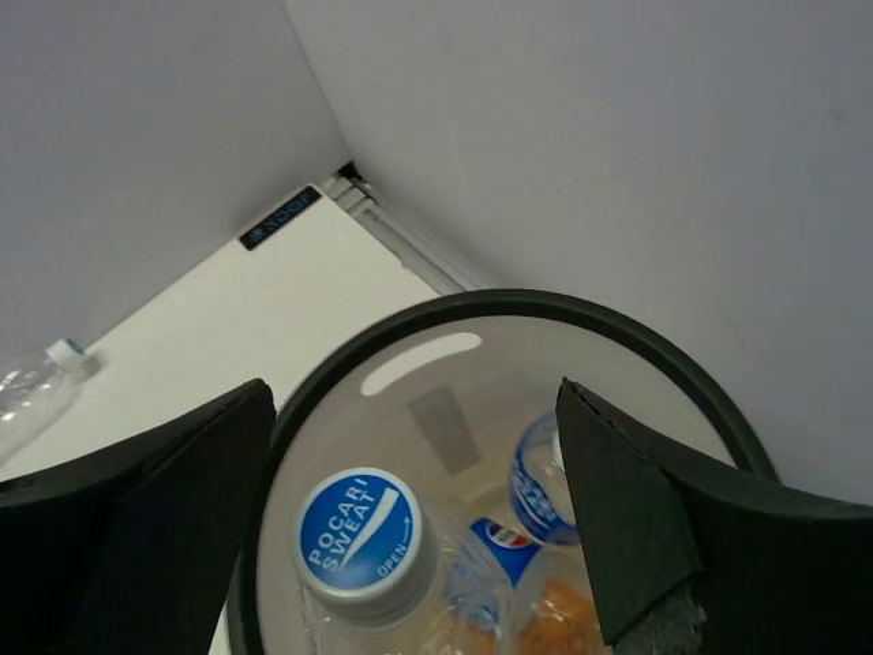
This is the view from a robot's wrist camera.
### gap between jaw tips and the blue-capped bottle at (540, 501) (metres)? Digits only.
0.139

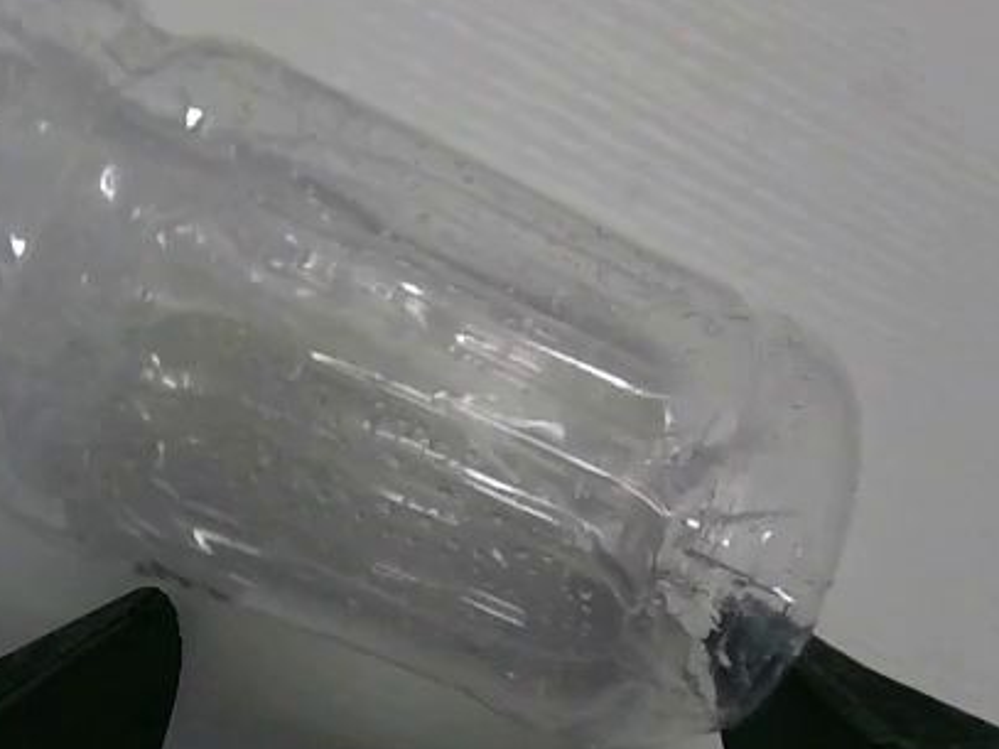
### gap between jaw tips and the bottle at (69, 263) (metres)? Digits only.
0.074

